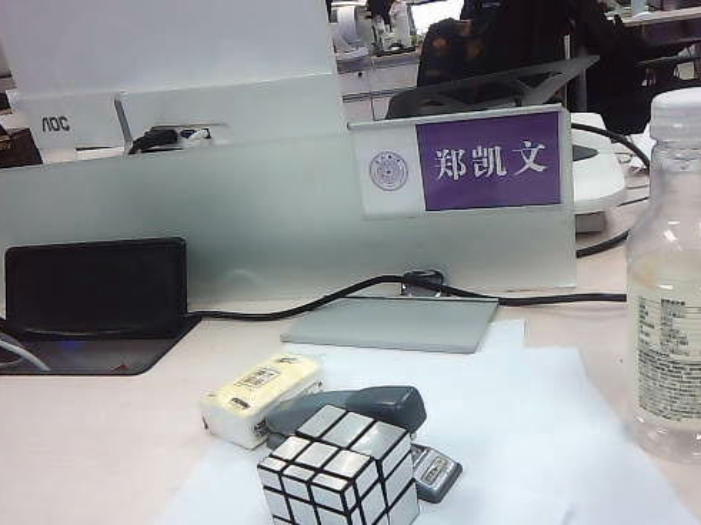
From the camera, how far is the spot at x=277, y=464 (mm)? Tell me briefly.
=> Maybe 332 mm.
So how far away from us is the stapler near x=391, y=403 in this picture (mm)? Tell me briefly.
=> I'd estimate 368 mm.
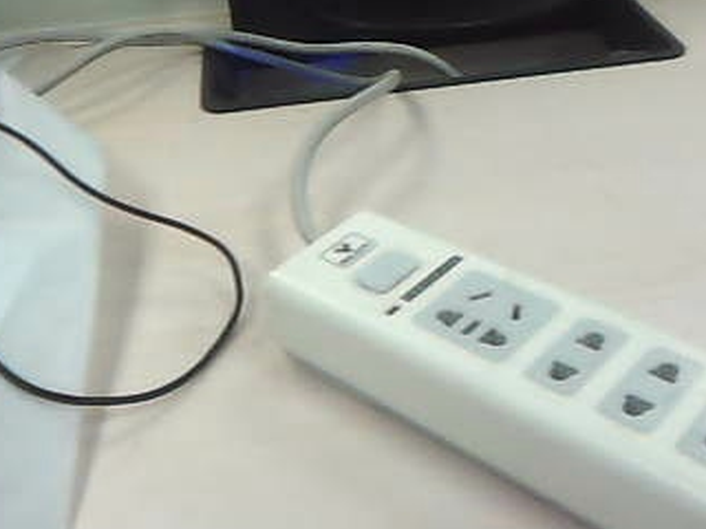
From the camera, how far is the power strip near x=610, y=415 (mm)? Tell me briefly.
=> Maybe 271 mm.
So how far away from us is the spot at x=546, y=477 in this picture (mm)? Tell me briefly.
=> I'd estimate 281 mm.
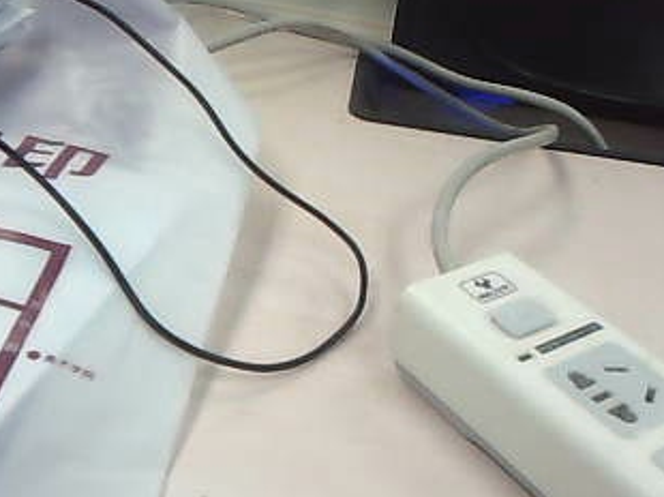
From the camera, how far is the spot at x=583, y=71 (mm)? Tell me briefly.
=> Maybe 589 mm.
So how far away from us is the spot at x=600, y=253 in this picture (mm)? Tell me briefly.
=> I'd estimate 431 mm.
